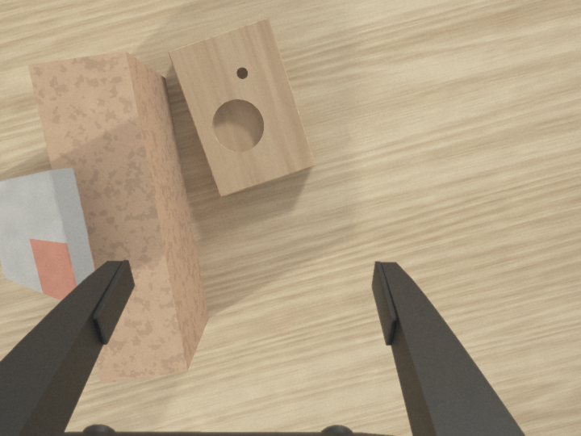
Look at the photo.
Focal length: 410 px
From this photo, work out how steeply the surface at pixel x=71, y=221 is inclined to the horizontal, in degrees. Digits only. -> 46
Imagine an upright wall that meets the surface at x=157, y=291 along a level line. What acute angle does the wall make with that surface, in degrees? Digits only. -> 90
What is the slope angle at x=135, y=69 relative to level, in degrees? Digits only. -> 90
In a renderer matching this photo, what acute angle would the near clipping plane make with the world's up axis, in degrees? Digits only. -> 81
